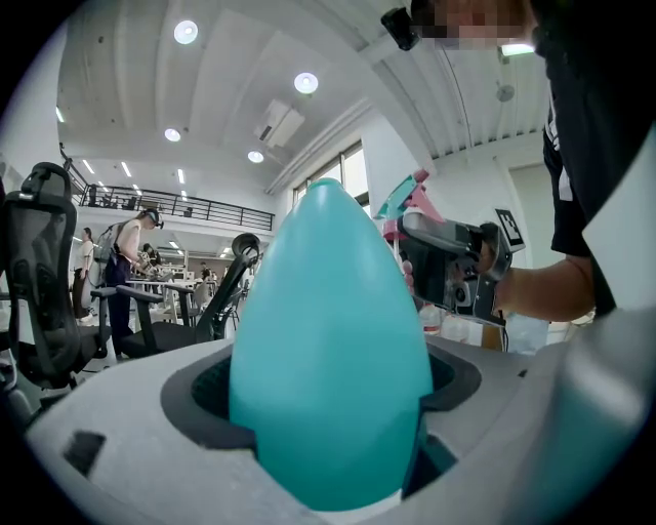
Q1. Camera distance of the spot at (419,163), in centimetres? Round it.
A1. 159 centimetres

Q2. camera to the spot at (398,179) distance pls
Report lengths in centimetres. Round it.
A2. 180 centimetres

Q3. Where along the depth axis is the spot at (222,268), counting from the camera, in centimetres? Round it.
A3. 553 centimetres

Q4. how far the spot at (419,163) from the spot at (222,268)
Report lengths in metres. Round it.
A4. 6.83 metres

